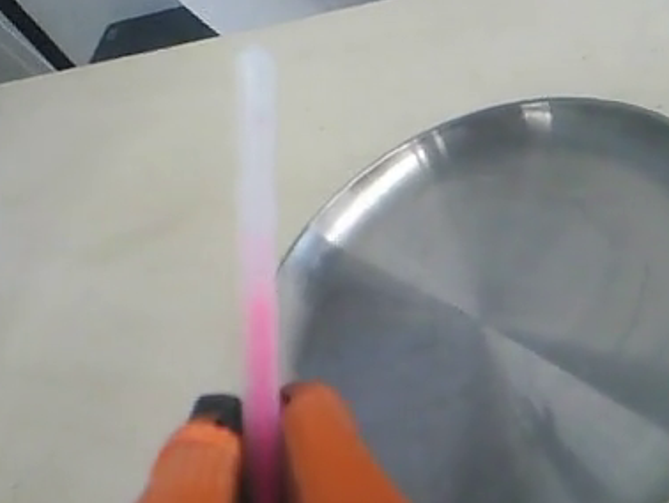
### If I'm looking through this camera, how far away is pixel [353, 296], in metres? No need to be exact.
Roughly 0.48 m

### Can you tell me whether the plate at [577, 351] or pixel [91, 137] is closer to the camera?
The plate at [577, 351]

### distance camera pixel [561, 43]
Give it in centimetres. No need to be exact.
Roughly 51 cm

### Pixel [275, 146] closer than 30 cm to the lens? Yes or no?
No

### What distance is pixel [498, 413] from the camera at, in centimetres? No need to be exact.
Roughly 40 cm

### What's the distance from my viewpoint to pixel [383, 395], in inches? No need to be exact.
Roughly 17 in

